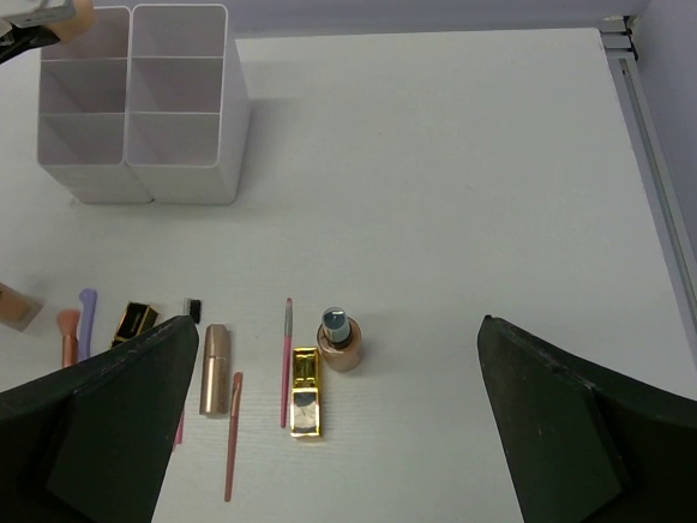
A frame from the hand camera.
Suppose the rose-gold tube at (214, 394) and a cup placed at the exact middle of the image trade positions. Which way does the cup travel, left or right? left
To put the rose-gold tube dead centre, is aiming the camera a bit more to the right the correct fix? no
